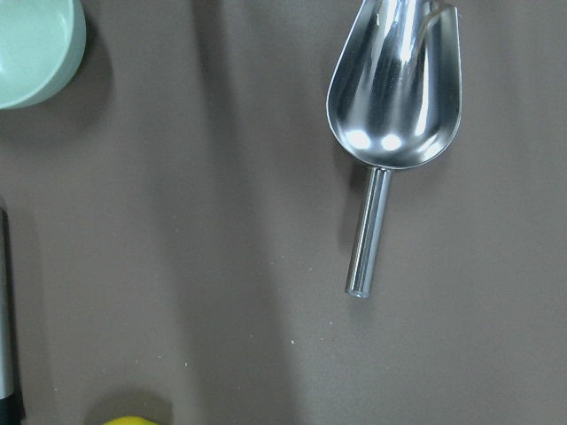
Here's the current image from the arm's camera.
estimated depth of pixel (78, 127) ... 35.9 cm
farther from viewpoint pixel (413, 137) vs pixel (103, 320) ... pixel (103, 320)
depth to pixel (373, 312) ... 34.6 cm
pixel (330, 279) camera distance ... 34.8 cm
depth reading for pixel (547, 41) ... 32.3 cm
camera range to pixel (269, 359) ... 35.6 cm
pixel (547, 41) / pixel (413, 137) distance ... 13.8 cm
